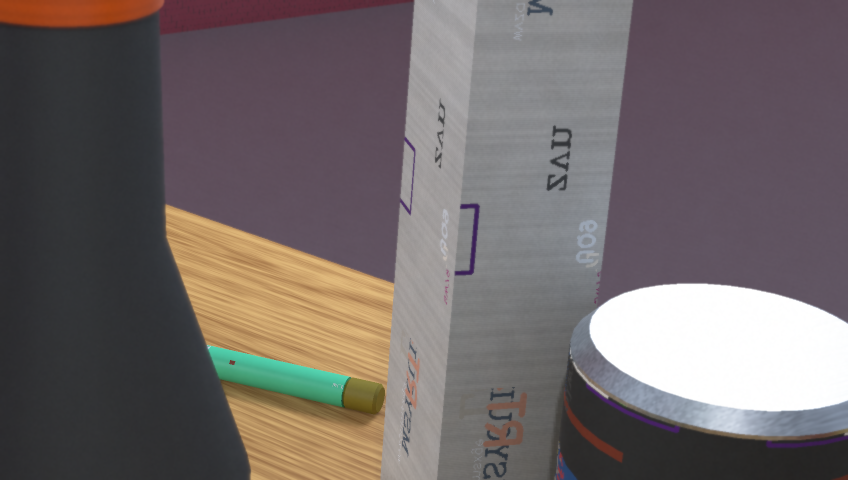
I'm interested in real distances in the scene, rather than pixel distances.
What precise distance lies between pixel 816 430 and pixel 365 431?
23.4cm

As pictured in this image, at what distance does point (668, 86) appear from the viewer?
324.4 cm

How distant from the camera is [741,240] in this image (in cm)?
256.9

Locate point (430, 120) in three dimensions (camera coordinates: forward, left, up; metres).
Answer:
(0.449, -0.002, 0.030)

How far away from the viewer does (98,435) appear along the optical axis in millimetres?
258

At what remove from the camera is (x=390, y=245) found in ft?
8.07

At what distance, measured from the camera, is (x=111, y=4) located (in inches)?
9.62

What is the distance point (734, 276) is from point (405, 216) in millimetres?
2016

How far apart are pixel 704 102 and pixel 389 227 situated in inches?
34.41

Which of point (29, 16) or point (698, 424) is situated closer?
point (29, 16)

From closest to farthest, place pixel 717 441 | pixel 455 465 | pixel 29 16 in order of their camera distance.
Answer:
pixel 29 16
pixel 717 441
pixel 455 465

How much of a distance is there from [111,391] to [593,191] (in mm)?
201

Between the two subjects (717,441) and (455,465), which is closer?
(717,441)

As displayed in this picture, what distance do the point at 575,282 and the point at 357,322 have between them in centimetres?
23.4

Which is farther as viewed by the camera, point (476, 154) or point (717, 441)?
point (476, 154)

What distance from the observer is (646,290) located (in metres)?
0.44

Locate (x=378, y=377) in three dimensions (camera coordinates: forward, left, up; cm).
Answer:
(63.0, 1.6, -4.8)

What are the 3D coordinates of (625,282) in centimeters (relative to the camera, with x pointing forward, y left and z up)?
(239.8, -26.7, -5.6)

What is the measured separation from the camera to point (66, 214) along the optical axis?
252 millimetres

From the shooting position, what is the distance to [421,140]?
1.501 ft

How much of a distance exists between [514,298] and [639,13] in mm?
3326

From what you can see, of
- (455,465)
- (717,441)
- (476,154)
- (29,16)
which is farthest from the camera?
(455,465)

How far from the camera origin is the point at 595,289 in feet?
1.47
